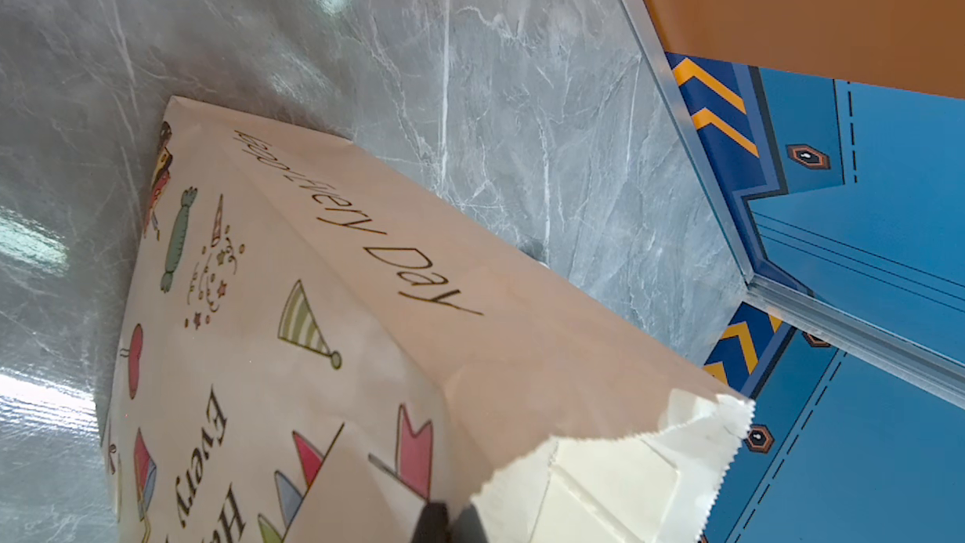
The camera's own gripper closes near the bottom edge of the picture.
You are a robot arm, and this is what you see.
Input: lateral offset of the paper bag at column 361, row 363 from the gripper fingers? Give it in mm. Number only. Use signs: + is right.
Output: -20
Input: How far forward must the end effector still travel before its fingertips come level with the paper bag at column 361, row 363? Give it in mm. Number only.
Output: 27
Input: Before grasping, in my camera's picture, do I need to go up or down to point straight at the paper bag at column 361, row 363?
Output: up
